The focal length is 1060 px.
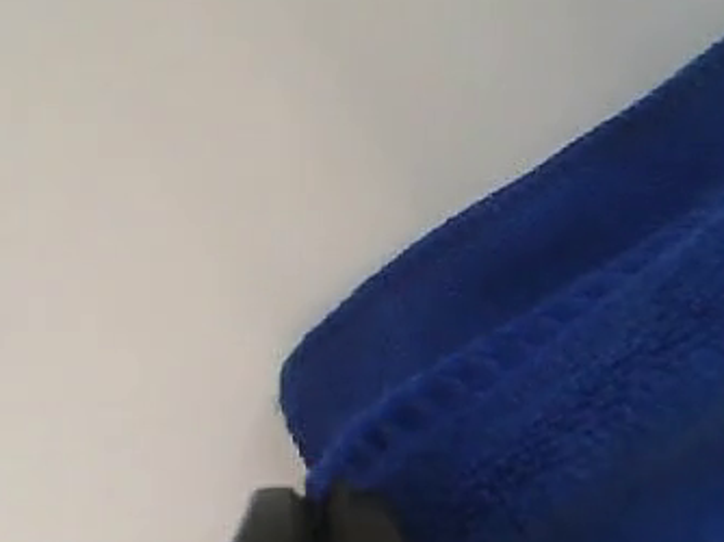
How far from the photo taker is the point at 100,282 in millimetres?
267

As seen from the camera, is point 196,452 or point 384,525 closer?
point 384,525

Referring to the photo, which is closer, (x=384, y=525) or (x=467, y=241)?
(x=384, y=525)

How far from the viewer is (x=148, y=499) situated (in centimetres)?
26.2

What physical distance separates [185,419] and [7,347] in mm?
48

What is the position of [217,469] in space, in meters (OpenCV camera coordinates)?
(-0.036, 0.049, 0.264)

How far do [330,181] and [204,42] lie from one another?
49 millimetres

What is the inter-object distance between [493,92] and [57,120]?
0.112 metres

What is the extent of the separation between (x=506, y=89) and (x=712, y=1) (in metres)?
0.058

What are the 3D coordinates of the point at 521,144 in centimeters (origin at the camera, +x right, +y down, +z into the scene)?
(4.1, -3.3, 27.7)

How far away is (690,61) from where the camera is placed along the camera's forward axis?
0.281 m

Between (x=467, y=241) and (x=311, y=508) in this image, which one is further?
(x=467, y=241)

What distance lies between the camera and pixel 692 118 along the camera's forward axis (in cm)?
27.2

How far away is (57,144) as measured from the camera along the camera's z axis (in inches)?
10.65

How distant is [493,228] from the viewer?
0.876 feet

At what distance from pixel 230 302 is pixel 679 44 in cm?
13.3

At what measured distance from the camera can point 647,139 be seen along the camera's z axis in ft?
0.890

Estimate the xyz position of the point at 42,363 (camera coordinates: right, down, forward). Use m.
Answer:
(-0.080, 0.023, 0.264)

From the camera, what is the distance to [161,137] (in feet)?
0.893

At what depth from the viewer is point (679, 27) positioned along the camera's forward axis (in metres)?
0.283

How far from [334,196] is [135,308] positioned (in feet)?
0.191
